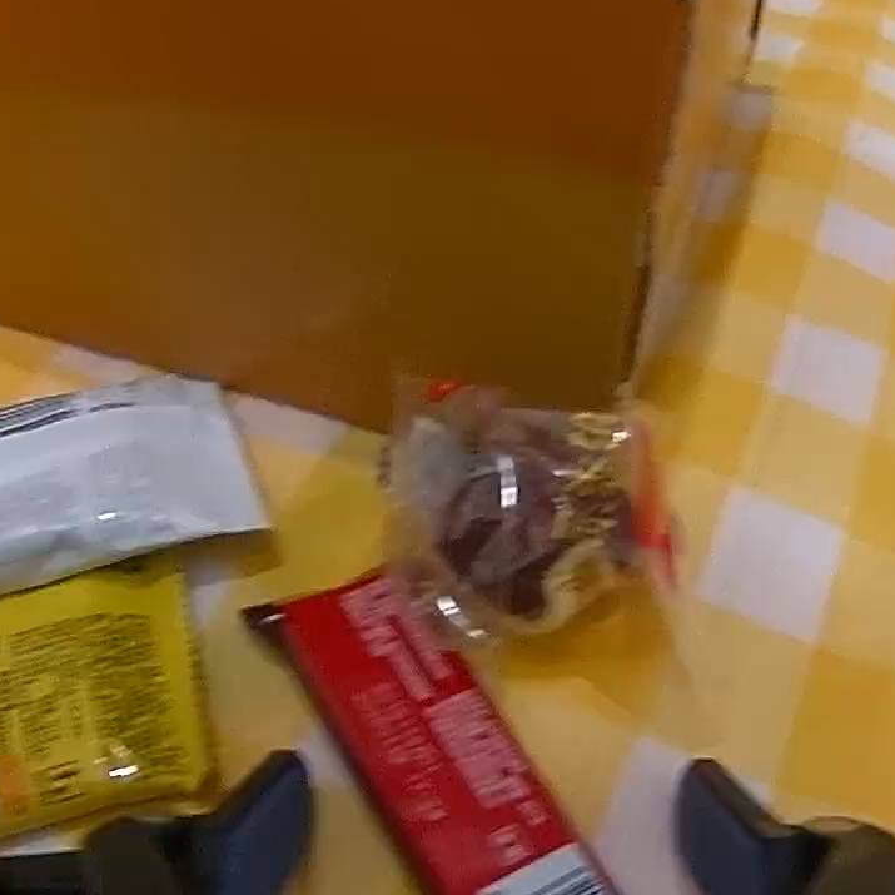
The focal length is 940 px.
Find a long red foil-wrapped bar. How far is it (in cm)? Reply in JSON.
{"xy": [481, 797], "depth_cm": 14.8}
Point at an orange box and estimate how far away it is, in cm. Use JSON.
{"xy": [212, 140], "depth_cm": 15.4}
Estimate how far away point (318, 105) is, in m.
0.142
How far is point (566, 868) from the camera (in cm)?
14.2
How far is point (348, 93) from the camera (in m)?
0.139
